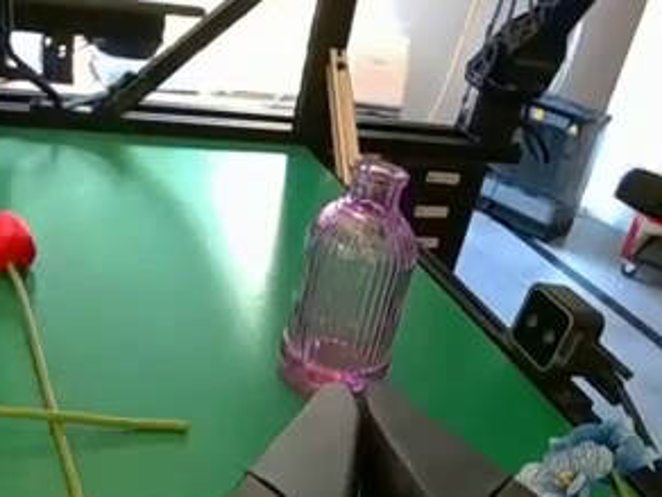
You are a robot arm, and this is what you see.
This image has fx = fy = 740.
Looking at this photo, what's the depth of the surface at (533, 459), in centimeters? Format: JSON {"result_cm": 40.6}
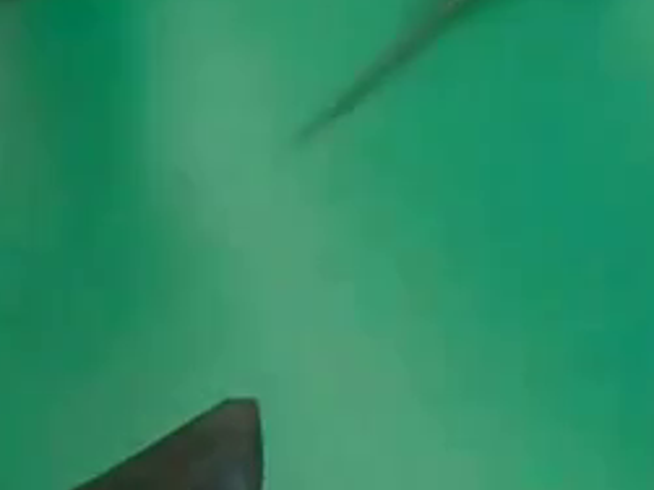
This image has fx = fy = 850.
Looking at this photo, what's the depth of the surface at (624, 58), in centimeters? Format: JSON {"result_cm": 45.9}
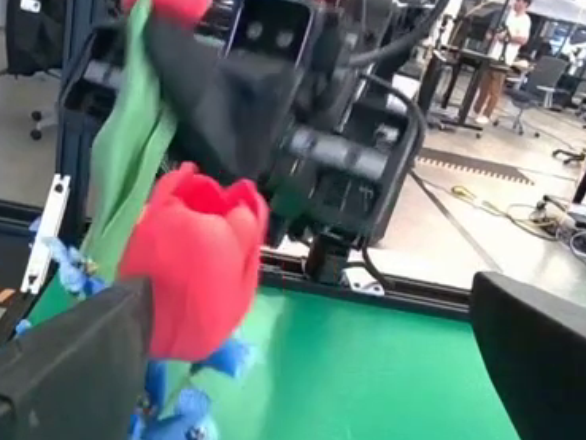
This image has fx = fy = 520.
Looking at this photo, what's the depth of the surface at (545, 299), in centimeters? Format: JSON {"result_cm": 9.5}
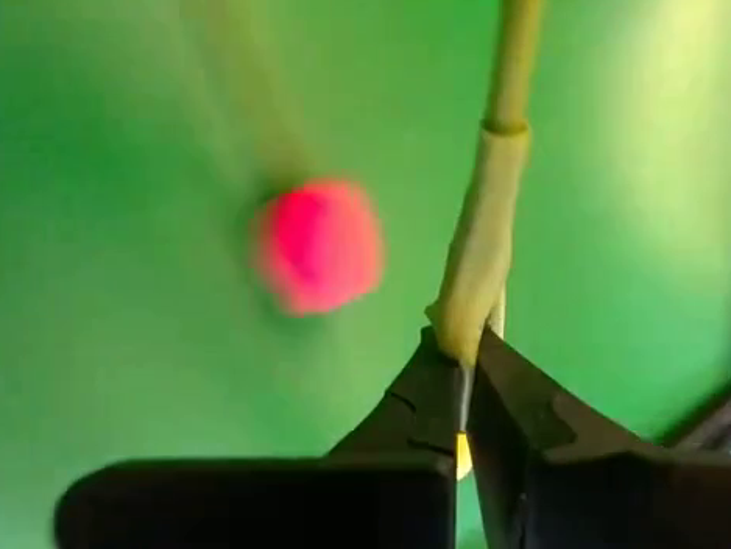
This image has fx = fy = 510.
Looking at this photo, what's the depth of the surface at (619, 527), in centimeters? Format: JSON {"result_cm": 4.2}
